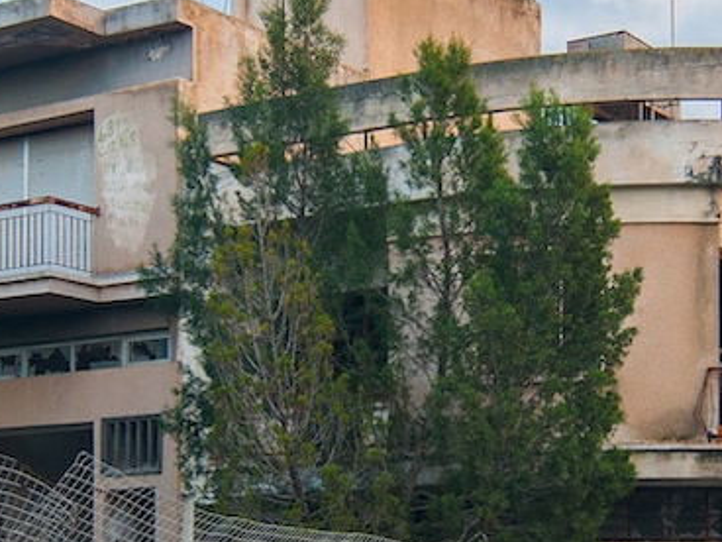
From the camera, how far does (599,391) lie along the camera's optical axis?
53.1ft

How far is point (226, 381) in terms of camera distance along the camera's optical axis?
16.3m

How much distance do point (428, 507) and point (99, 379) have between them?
6215 millimetres

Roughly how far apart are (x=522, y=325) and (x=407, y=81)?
9.72 feet

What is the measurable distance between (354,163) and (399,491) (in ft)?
10.3

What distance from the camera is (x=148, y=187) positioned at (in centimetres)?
2107

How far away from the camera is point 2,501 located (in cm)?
1281

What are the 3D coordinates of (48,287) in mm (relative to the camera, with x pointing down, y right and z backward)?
(202, -3432, -20674)

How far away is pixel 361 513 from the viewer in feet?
52.6

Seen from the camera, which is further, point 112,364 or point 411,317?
point 112,364

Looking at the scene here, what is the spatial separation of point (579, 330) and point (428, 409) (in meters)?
1.52

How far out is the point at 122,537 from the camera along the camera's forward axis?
46.5 feet

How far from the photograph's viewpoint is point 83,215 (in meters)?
21.6

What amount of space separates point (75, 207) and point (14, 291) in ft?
3.82

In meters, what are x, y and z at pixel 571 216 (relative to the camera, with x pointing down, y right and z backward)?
(-0.49, 1.88, -16.23)

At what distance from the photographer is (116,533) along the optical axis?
13.9 m

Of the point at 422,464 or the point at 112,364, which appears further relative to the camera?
the point at 112,364

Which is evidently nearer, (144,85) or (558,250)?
(558,250)

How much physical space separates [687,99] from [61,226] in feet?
25.2

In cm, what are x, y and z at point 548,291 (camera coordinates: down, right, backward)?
(18, 166, -1611)

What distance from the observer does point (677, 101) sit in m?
17.9
